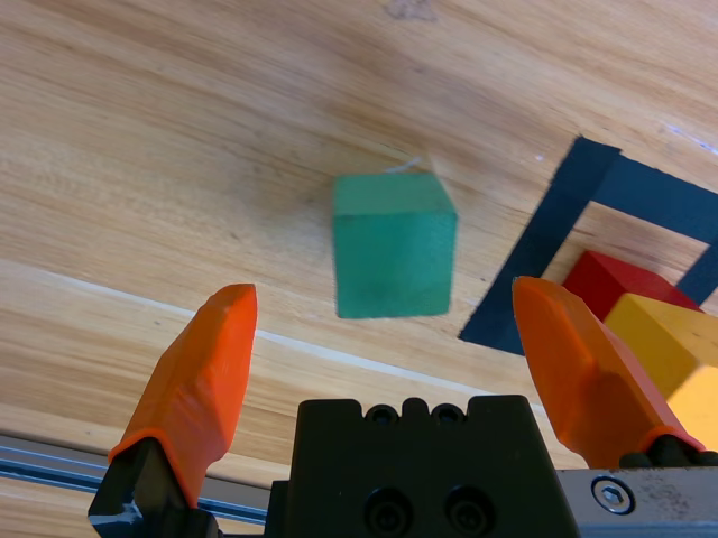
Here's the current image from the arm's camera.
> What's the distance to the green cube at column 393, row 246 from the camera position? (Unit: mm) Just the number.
143
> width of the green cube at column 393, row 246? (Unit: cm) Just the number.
3.9
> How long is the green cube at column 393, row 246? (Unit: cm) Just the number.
5.5
